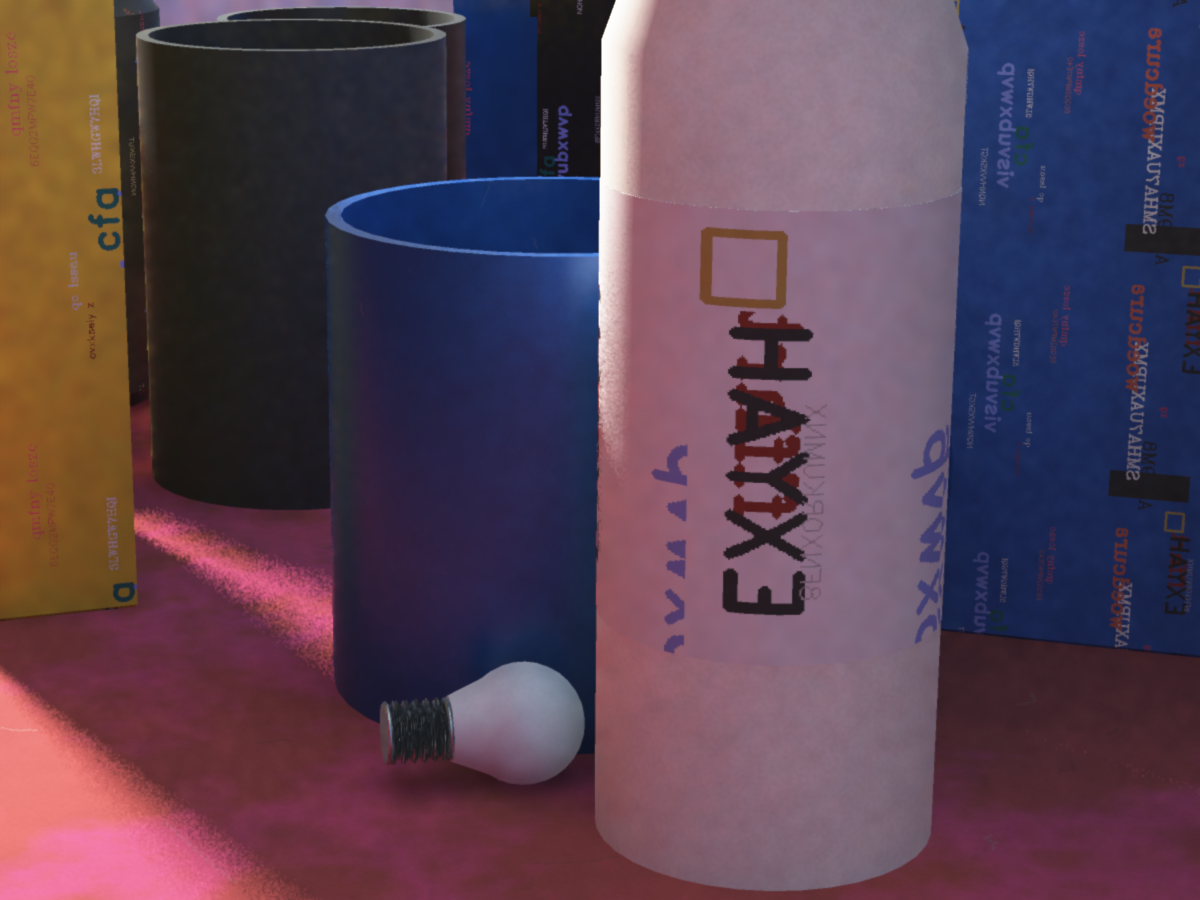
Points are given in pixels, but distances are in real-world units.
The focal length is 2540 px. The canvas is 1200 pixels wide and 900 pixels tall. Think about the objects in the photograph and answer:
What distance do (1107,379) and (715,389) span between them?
0.498ft

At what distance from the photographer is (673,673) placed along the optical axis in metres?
0.421

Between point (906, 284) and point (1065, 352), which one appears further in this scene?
point (1065, 352)

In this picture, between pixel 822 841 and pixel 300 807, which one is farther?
pixel 300 807

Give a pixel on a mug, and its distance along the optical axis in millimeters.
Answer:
(261, 231), 620 millimeters

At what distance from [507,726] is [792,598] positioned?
0.231 feet

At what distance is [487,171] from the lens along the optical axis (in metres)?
0.865

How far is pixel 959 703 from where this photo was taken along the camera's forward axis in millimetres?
511

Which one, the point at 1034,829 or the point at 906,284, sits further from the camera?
the point at 1034,829

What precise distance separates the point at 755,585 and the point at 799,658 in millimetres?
14

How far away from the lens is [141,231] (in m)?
0.722

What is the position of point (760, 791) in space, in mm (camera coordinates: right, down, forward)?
(27, 57, 421)

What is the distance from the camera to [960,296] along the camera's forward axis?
0.533m

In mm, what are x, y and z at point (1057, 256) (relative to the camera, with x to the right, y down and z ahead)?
(95, -40, 525)

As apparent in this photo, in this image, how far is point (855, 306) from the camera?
40.1 centimetres

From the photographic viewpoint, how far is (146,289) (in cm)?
65.3

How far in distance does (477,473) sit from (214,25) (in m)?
0.246

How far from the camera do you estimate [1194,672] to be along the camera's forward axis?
1.738 feet
